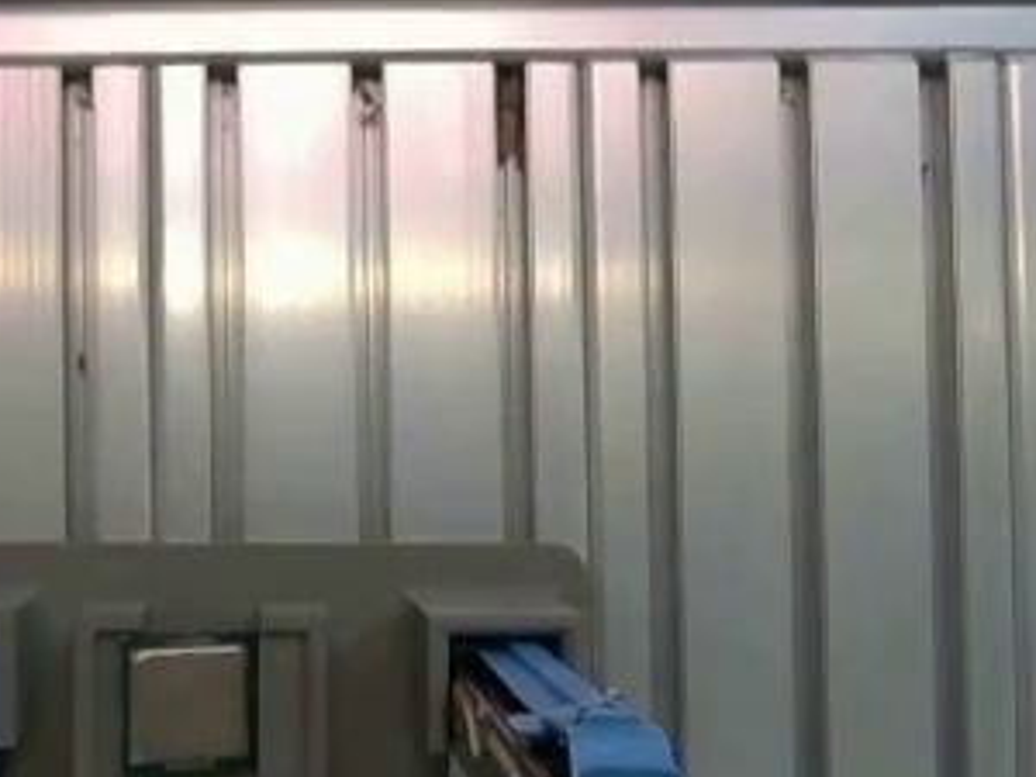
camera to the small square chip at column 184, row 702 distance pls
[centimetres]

Approximately 35.6 cm

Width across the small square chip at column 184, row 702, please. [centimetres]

Approximately 3.2 cm

